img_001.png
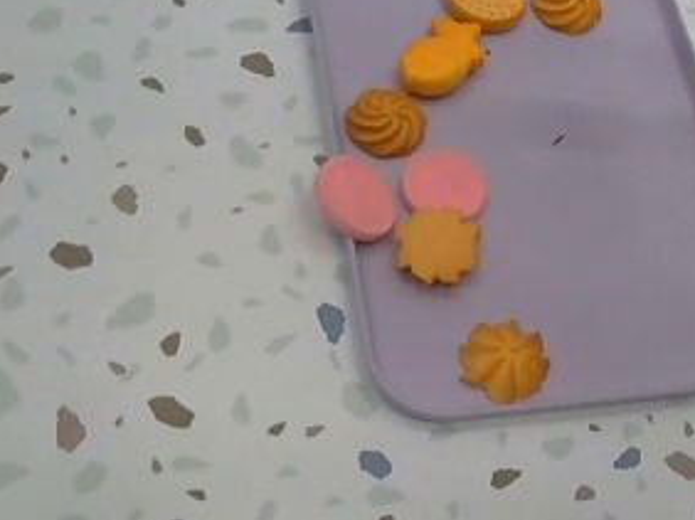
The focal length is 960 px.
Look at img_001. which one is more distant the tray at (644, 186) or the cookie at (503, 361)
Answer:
The tray, by depth.
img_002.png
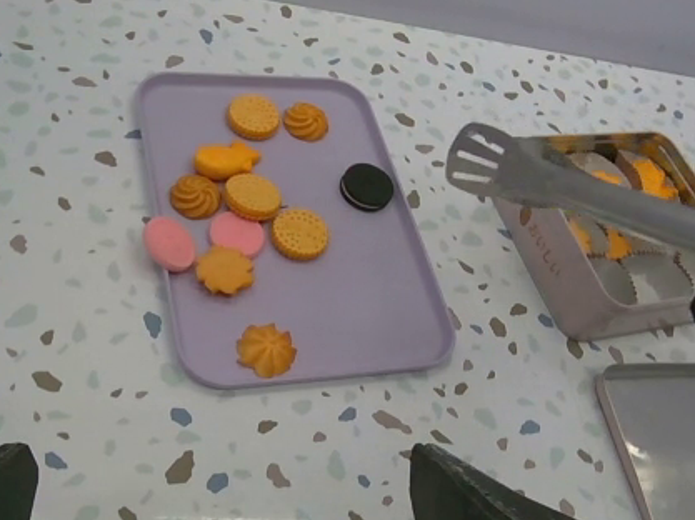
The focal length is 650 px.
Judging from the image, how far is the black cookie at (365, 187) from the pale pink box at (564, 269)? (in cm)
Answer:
~18.0cm
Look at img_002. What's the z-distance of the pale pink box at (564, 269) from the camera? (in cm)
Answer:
That's 54.0cm.
